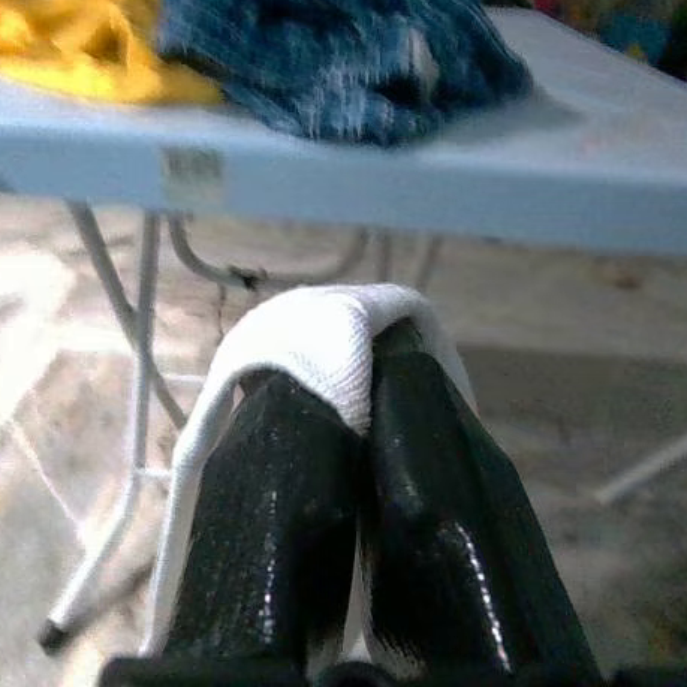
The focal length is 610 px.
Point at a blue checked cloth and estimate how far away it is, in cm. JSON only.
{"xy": [337, 54], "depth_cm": 35.7}
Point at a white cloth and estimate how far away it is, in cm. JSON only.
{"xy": [310, 334], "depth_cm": 7.5}
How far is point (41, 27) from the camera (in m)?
0.435
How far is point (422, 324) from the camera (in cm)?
9.1
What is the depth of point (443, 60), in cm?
35.9
